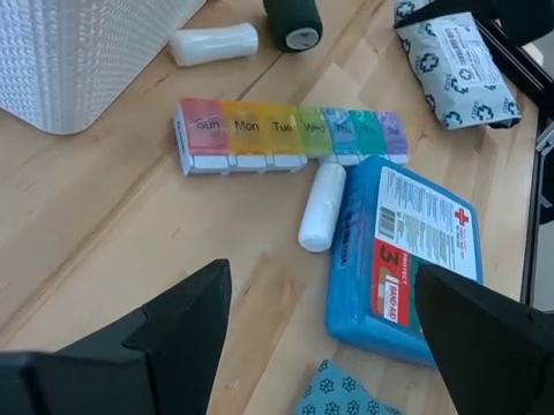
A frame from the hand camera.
(1) Of the pill organiser strip seen at [292, 137] and the spot at [173, 241], which is a longer way from the camera?
Solution: the pill organiser strip seen at [292, 137]
(2) Of the spot at [74, 273] and the spot at [299, 269], which sits deeper in the scene?
Solution: the spot at [299, 269]
(3) Estimate how far from the lens the blue first-aid box seen at [402, 265] is. Use meters.
Solution: 0.283 m
(4) How far does the white tube seen at [214, 44] lie from the point of view of this shot? Use meters.
Solution: 0.315 m
(5) Is the camera more than 0.8 m away from the spot at [456, 197]?
Solution: no
